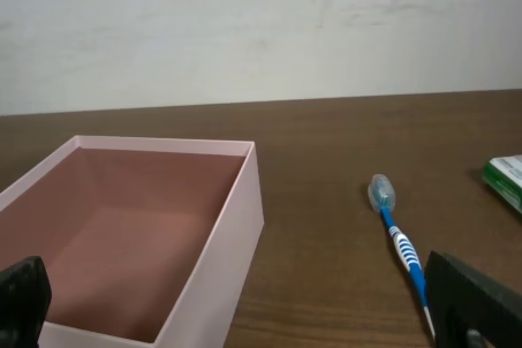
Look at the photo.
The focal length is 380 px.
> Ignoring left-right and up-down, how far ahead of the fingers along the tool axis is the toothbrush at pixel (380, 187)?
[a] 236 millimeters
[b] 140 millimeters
a
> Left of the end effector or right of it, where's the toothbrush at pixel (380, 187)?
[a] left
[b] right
b
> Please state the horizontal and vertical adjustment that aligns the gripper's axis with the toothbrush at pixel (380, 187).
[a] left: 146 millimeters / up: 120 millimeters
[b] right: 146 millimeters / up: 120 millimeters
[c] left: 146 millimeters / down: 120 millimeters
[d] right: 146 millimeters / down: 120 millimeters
d
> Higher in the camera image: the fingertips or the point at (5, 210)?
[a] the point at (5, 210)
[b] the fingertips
a
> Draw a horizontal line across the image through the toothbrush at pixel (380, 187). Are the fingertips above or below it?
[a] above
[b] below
b
